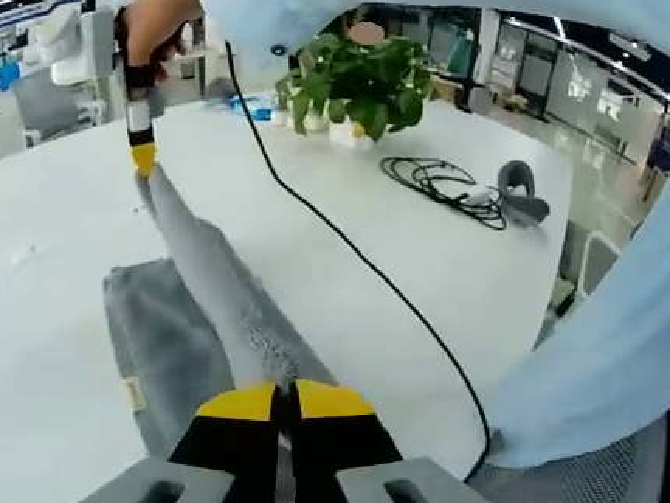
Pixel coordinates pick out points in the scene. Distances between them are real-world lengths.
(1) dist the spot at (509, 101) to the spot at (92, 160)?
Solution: About 267.5 in, straight-line.
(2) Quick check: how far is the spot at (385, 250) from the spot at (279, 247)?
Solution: The distance is about 6.2 in.
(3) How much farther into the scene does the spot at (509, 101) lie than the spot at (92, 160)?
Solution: 186.4 in farther.
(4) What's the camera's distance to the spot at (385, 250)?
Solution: Estimated at 19.6 in.
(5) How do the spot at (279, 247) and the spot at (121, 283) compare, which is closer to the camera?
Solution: It looks like the spot at (121, 283) is nearer.
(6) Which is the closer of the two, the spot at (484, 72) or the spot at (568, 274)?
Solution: The nearer one is the spot at (568, 274).
